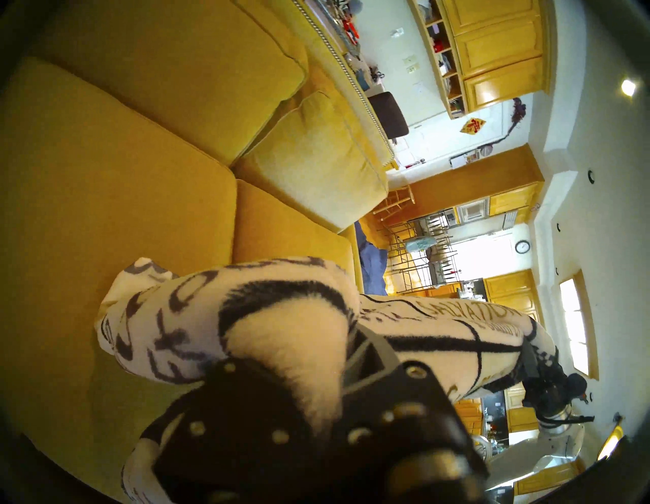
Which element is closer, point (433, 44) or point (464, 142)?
point (433, 44)

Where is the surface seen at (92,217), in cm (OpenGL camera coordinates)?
(-32.6, 5.0, -29.3)

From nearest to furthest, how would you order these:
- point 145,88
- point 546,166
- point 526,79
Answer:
1. point 145,88
2. point 526,79
3. point 546,166

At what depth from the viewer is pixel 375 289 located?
116.53 inches

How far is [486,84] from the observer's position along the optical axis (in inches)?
74.41

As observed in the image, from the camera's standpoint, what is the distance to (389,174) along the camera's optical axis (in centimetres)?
362.8

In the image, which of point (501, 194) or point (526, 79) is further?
point (501, 194)

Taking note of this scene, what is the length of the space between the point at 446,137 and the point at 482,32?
5.300 ft

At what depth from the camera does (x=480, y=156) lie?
3333 mm

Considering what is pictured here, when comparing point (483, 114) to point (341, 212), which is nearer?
point (341, 212)

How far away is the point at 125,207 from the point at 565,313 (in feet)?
17.658

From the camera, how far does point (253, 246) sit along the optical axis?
0.591 meters

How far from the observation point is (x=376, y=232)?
3.699m

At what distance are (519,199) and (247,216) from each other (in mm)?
4203

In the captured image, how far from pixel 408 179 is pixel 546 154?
189.3cm

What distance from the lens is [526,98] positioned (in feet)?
7.425

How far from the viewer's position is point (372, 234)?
3.510m

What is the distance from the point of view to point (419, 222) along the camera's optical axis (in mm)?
3568

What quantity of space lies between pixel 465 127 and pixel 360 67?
1.730m

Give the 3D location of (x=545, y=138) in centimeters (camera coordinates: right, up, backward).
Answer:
(254.9, 131.5, -233.5)

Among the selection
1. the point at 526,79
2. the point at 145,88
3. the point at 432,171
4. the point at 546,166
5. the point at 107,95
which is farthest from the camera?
the point at 432,171

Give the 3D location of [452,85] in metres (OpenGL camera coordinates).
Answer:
(1.172, 1.534, -2.003)

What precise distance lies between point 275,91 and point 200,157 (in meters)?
0.236
